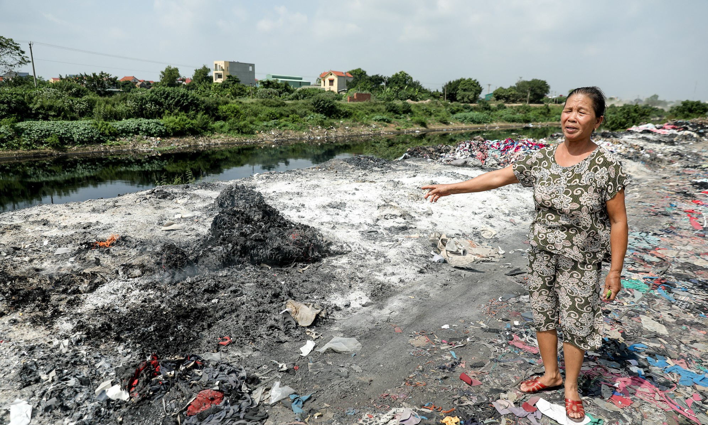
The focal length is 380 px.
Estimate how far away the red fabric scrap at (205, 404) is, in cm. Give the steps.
Endpoints: (186, 411), (223, 394)
True span ≈ 24.4 cm
Apparent span = sqrt((223 - 186)^2 + (411 - 394)^2) = 41 px
Distance = focal length * true span / apparent span = 380 * 24.4 / 41 = 226.1 cm
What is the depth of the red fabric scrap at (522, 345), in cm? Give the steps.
Endpoints: (513, 338), (538, 352)
True span ≈ 21.8 cm
Apparent span = sqrt((538 - 513)^2 + (352 - 338)^2) = 29 px
Distance = focal length * true span / apparent span = 380 * 21.8 / 29 = 285.7 cm
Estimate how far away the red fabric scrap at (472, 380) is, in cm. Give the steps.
Endpoints: (460, 373), (480, 384)
True span ≈ 14.8 cm
Apparent span = sqrt((480 - 460)^2 + (384 - 373)^2) = 23 px
Distance = focal length * true span / apparent span = 380 * 14.8 / 23 = 244.5 cm
